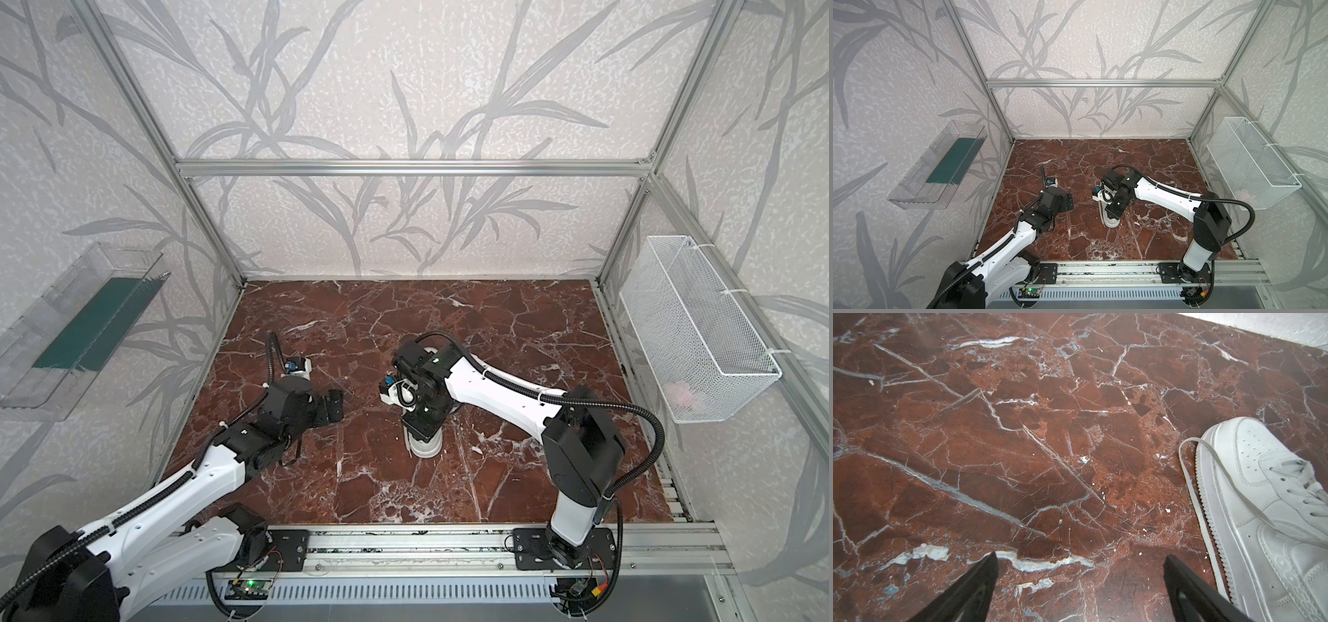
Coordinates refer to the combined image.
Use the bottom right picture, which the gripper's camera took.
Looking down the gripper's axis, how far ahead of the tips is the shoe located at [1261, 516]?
0.077 meters in the pointing direction.
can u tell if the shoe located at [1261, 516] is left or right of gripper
right
